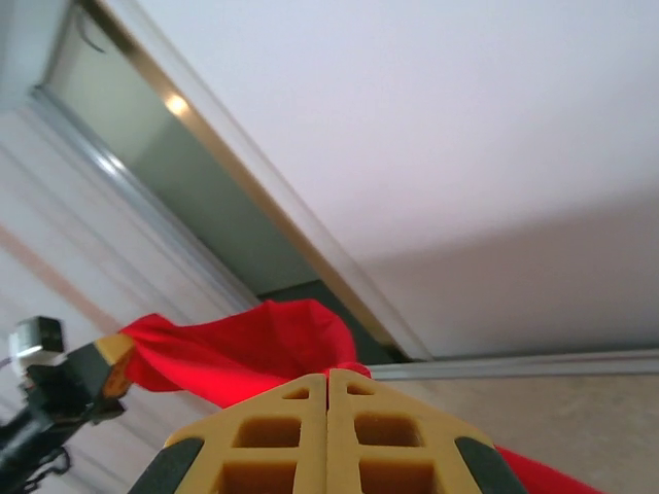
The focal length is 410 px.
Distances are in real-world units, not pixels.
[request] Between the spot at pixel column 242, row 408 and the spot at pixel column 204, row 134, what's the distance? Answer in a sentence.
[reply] They're about 31.3 inches apart.
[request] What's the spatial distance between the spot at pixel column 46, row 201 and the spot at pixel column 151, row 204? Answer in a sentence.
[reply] It comes to 7.7 inches.
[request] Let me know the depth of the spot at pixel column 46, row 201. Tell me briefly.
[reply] Looks like 30.8 inches.
